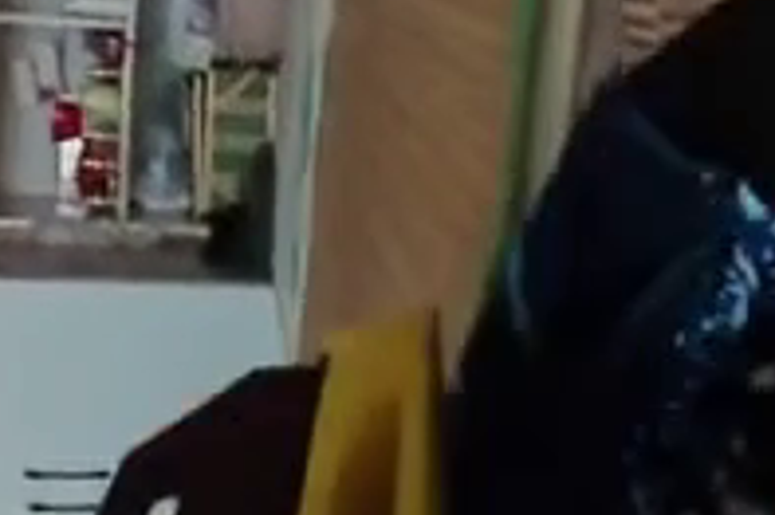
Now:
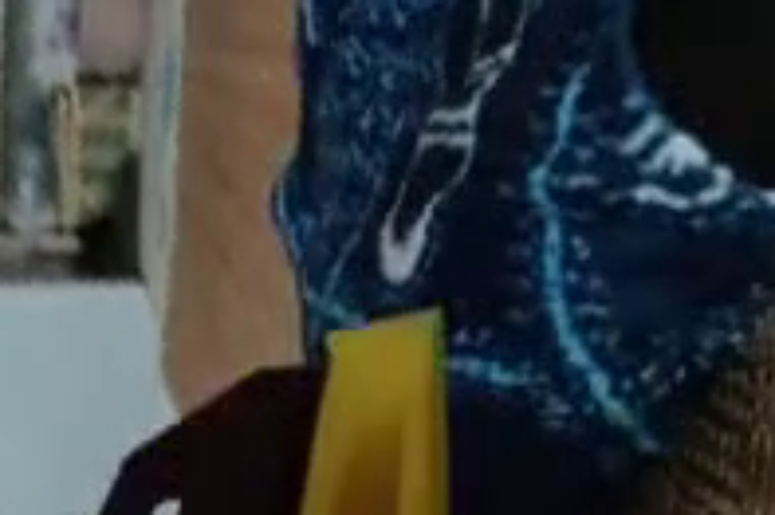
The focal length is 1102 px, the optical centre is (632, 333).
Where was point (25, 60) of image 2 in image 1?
[160, 43]
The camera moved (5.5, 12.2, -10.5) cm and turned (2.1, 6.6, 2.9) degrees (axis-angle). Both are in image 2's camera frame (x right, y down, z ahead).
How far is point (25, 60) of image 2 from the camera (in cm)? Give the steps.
Same point in image 1: (160, 43)
Lens distortion: too large to triangulate
Depth: about 232.6 cm
